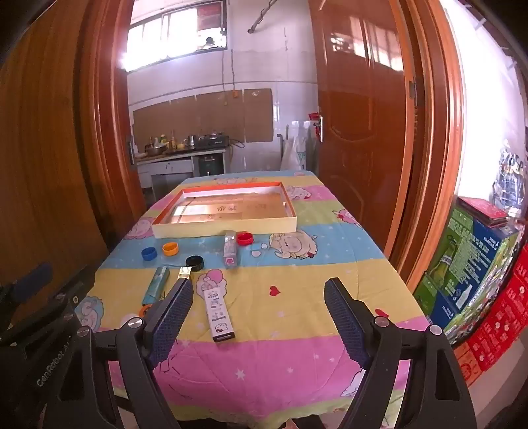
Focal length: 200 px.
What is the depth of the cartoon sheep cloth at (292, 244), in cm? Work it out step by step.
Actual span ≈ 8.5 cm
Edges: (269, 244), (316, 244)
Span in the image = 316 - 269 = 47 px
Depth = focal length × actual span / span in the image = 200 × 8.5 / 47 = 36.2 cm
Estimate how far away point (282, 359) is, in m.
0.176
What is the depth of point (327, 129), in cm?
108.6
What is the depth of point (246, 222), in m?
0.385
